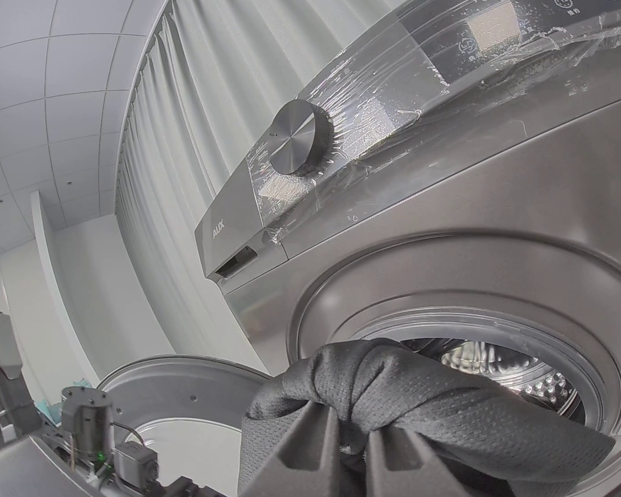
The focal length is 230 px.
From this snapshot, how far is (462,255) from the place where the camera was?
0.447 feet

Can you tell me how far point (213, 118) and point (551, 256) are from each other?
4.359 ft

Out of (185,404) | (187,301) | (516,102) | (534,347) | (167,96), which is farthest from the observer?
(187,301)

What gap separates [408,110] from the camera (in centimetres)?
11.7

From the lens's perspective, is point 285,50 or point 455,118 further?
point 285,50

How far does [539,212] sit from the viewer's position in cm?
9.2

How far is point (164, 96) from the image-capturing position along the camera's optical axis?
1.401m

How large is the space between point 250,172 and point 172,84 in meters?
1.719

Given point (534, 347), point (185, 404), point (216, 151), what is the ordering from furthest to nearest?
point (216, 151), point (185, 404), point (534, 347)

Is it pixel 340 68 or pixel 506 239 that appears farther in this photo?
pixel 340 68

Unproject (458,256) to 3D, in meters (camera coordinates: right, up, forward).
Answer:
(0.100, -0.005, 0.139)

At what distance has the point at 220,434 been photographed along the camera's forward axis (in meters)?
0.265

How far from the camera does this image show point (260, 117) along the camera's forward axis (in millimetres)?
885

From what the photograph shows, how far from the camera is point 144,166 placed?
1.968 meters

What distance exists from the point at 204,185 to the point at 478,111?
4.485 ft

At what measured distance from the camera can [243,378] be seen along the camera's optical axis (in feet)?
0.949

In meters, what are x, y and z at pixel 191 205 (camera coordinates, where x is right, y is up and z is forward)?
(-0.749, 0.274, 1.407)

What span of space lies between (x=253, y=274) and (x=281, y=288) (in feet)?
0.161

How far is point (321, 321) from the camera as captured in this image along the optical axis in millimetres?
253

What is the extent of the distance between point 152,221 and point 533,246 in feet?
8.701

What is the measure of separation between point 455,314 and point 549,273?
7.4 cm

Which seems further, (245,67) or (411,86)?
(245,67)

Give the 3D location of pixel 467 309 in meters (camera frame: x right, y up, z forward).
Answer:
(0.116, -0.045, 0.146)
